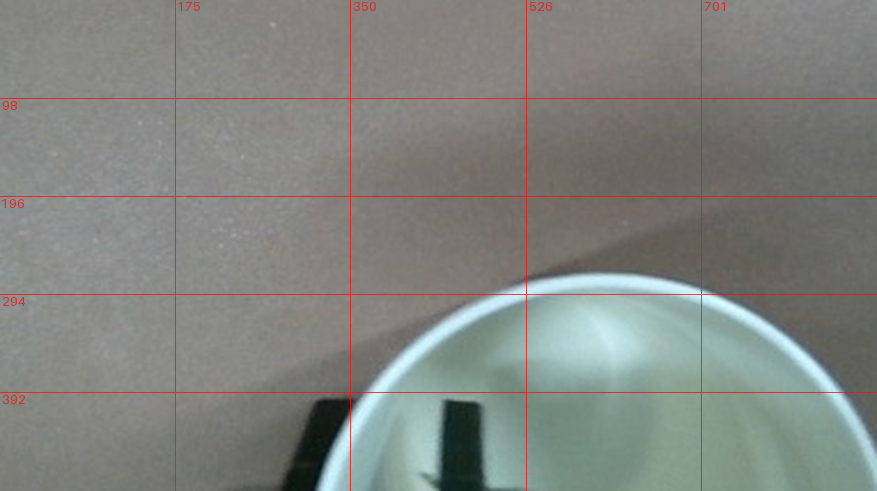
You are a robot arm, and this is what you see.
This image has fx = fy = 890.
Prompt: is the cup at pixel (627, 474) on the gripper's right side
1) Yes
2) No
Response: 1

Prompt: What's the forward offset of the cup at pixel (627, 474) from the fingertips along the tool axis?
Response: 1.6 centimeters.

